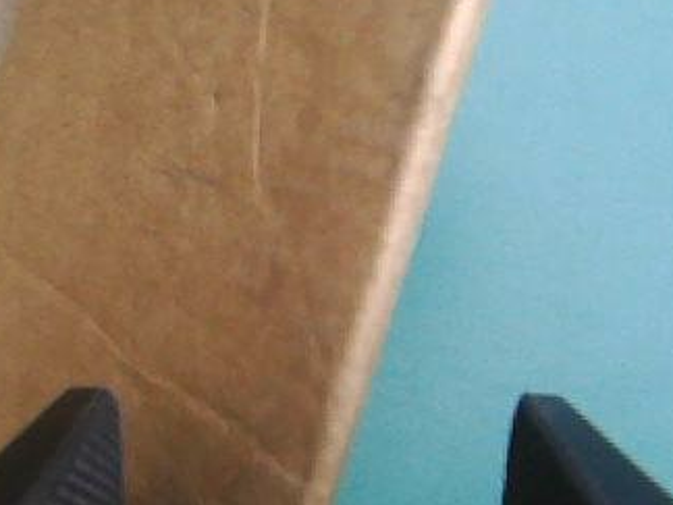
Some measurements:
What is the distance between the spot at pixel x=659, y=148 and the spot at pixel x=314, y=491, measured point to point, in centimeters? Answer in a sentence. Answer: The real-world distance between the spot at pixel x=659, y=148 and the spot at pixel x=314, y=491 is approximately 13.2 cm.
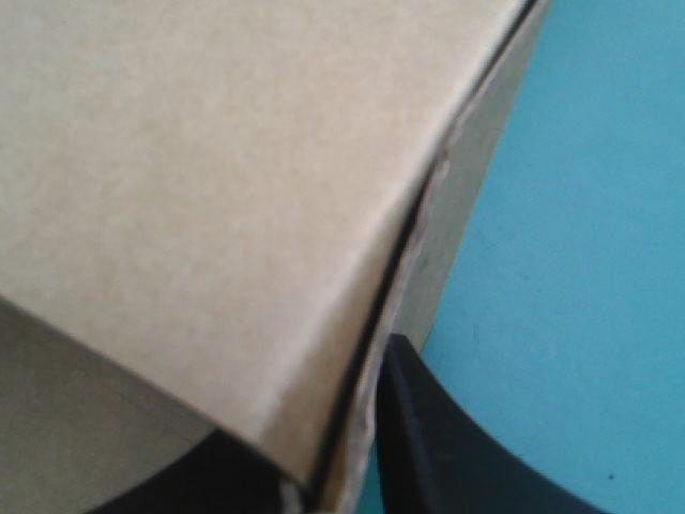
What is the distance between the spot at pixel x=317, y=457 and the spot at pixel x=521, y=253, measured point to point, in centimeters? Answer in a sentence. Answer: The real-world distance between the spot at pixel x=317, y=457 and the spot at pixel x=521, y=253 is approximately 19.6 cm.
